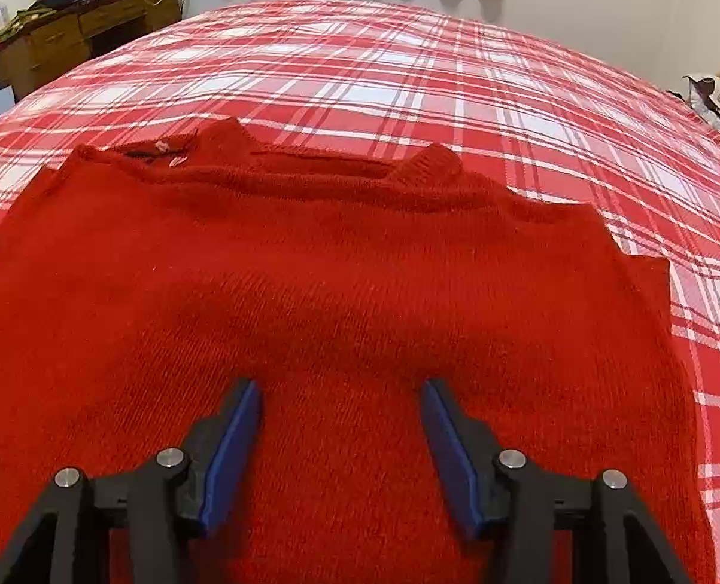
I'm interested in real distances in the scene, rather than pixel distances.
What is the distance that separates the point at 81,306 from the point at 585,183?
313 mm

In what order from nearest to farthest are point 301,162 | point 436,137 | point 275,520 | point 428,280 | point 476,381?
point 275,520
point 476,381
point 428,280
point 301,162
point 436,137

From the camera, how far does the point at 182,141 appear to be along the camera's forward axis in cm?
20.7

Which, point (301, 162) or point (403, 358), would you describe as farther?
point (301, 162)

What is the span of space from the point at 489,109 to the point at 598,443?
0.973 feet

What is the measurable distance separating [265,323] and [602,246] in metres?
0.161

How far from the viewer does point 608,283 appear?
0.141m

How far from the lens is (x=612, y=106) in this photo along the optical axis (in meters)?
0.394

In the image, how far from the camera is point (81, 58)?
41.68 inches

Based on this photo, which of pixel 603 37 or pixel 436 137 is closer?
pixel 436 137

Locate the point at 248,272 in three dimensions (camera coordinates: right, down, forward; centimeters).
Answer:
(-4.3, -0.7, 13.6)

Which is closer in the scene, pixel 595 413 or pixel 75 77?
pixel 595 413

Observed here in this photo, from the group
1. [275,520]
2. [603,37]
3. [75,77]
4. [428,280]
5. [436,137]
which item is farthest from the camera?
[603,37]

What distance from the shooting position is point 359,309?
12.6 centimetres

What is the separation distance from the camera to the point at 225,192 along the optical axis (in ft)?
0.571

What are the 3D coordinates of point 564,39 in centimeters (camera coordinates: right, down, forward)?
(104.7, -125.5, 129.2)

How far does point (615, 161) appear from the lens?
0.262 metres

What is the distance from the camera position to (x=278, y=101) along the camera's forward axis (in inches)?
10.93

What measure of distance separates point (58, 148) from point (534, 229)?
0.397 meters

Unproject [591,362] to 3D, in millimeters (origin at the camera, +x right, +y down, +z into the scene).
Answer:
(87, 26, 116)

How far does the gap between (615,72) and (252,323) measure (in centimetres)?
108.1

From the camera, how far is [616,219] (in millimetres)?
202

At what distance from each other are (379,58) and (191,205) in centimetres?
34.7
